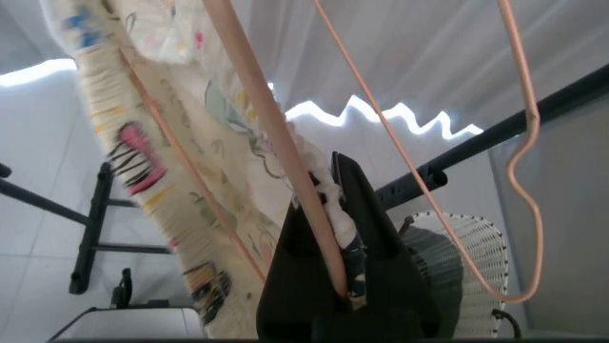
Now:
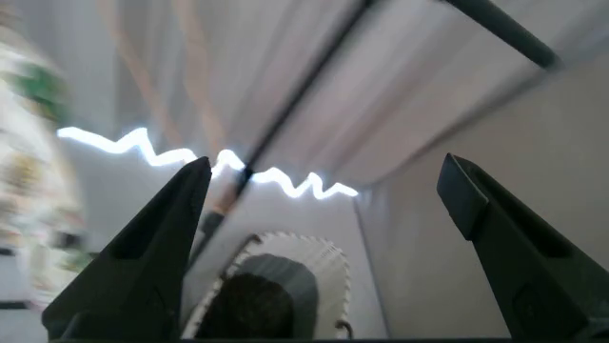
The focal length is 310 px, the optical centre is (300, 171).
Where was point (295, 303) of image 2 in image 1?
[432, 270]
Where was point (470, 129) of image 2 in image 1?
out of view
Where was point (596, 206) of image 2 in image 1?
out of view
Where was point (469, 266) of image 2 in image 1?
out of view
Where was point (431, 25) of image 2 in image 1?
out of view
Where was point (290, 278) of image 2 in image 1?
[428, 246]
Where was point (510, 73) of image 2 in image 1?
out of view
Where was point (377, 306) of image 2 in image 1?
[515, 272]
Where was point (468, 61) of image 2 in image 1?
out of view
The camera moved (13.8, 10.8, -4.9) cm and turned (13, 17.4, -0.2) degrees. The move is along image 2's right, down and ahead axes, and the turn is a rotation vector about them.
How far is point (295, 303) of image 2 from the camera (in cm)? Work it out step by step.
In image 1: (432, 270)
Lens distortion: small
Corrected for the turn = (432, 270) rotated by (-13, -17.4, 0.2) degrees = (338, 344)
Shift in x = 338 − 295 = 43 px
Pixels from centre = 338 − 300 = 38 px
Depth = (focal length × move right − pixels from centre × move ahead) / shift = (310 × 13.8 − 38 × (-4.9)) / 43 = (4278 − (-186.2)) / 43 = 4464.2 / 43 = 103.8 cm
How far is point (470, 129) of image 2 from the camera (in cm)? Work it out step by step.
In image 1: out of view, so can't triangulate
Depth ≈ 122.1 cm
